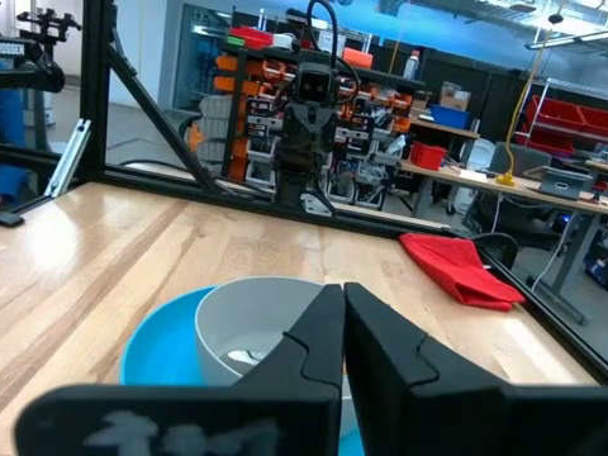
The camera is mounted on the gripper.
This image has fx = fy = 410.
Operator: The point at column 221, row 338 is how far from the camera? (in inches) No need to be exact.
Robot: Roughly 13 inches.
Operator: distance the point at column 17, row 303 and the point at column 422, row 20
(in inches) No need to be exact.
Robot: approx 204 inches
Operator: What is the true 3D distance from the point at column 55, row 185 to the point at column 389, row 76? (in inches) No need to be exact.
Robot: Roughly 75 inches in a straight line.
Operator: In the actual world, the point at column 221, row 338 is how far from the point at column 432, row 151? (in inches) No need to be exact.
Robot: Best guess: 87 inches.
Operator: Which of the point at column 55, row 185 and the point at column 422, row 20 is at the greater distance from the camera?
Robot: The point at column 422, row 20 is further.
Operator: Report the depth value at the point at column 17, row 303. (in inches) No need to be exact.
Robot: The camera is 14 inches from the point at column 17, row 303.
